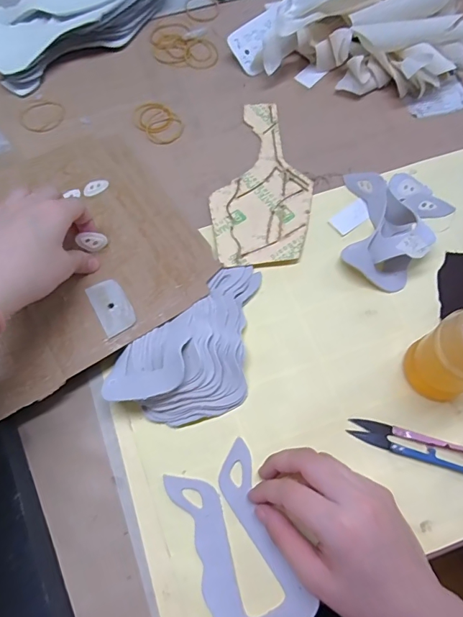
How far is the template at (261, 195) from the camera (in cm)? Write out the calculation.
Opposite edges: (260, 103), (260, 265)
Real span ≈ 16.3 cm
Apparent span = 265 − 103 = 162 px
Focal length ≈ 430 px
Depth = focal length × real span ÷ apparent span = 430 × 16.3 ÷ 162 = 43.3 cm
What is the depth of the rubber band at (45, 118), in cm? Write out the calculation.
Opposite edges: (20, 116), (64, 116)
Real span ≈ 4.8 cm
Apparent span = 64 − 20 = 44 px
Depth = focal length × real span ÷ apparent span = 430 × 4.8 ÷ 44 = 46.9 cm
